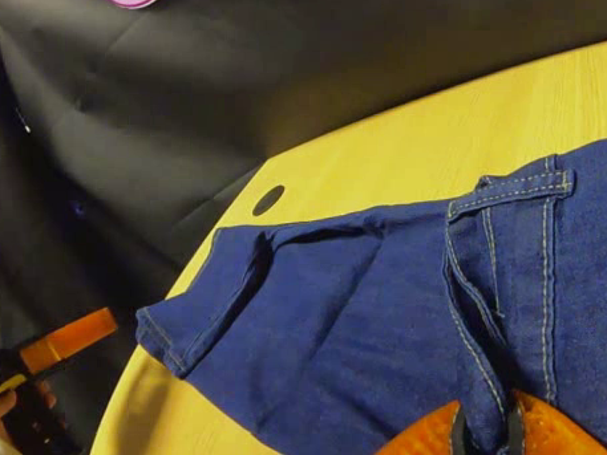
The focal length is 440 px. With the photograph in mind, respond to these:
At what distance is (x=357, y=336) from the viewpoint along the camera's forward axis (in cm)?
23.1

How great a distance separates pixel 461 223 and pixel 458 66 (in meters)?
0.301

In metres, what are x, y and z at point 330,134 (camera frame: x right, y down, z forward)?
(0.031, -0.141, 0.570)

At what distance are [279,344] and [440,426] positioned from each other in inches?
6.90

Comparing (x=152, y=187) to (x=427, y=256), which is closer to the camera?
(x=427, y=256)

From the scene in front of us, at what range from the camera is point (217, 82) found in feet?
1.841

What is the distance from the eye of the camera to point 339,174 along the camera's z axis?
1.515 feet

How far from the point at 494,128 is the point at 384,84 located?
0.189 m

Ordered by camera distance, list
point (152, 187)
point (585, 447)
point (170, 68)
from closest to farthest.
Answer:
point (585, 447) → point (170, 68) → point (152, 187)

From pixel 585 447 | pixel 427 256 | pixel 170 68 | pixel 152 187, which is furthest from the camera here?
pixel 152 187

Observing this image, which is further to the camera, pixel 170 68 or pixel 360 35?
pixel 170 68

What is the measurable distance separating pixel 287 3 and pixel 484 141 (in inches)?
11.56

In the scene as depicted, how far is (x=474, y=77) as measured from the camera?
16.08 inches

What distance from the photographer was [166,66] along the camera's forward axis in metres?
0.572

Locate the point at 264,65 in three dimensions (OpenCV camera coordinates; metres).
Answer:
(-0.065, -0.225, 0.509)

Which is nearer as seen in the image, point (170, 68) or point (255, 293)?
point (255, 293)

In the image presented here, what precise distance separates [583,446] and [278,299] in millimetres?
258

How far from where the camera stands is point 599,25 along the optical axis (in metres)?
0.290

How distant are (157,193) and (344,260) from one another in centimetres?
63.0

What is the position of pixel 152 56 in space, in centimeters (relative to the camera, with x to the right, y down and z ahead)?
(-25.6, -27.0, 56.4)

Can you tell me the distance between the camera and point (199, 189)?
76.5cm

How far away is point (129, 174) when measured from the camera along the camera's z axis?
81.5 cm

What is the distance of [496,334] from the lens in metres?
0.141
